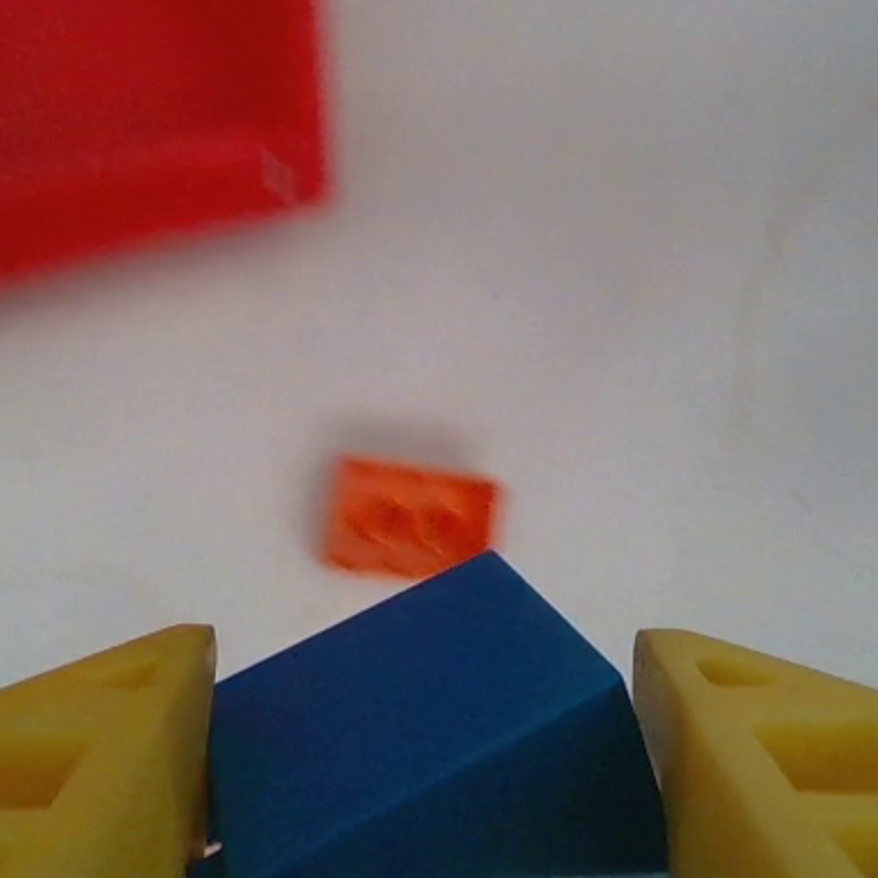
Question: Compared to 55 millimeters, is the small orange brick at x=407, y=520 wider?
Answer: no

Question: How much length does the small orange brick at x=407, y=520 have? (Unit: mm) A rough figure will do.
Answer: 47 millimeters end to end.

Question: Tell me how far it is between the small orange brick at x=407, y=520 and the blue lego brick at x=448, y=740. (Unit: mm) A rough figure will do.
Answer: About 171 millimeters, straight-line.

